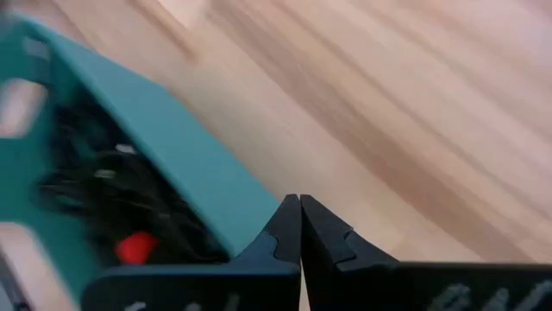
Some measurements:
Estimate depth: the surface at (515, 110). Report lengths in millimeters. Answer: 181 millimeters
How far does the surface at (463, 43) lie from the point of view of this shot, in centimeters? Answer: 19.2 centimeters
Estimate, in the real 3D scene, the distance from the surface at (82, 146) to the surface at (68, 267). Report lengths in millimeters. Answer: 102 millimeters
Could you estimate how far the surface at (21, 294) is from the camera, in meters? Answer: 0.385 meters
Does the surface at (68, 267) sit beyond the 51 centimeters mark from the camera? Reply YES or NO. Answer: NO
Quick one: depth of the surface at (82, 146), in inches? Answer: 8.9 inches
